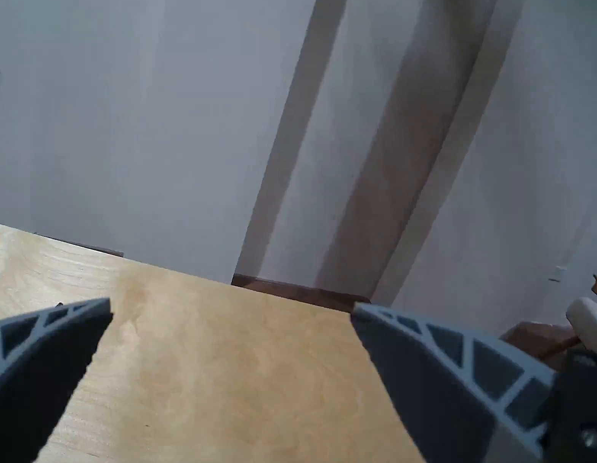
i need the depth for point (591, 145)
Use meters. Round it.
Answer: Roughly 1.9 meters.
How far does the camera sit from point (38, 217)? Use meters. Round it.
Answer: About 1.6 meters.
How far away from the viewer does point (163, 11) sit? Use meters. Round it.
Answer: Depth: 1.3 meters.
Between point (442, 339) and point (460, 143), which is further from where the shot was taken?
Answer: Point (460, 143) is further.
Find the depth of point (63, 127). Use meters. Round it.
Answer: Roughly 1.4 meters.
So how far away from us is point (248, 76) in this picture? Use meters. Round it.
Answer: Maybe 1.4 meters.
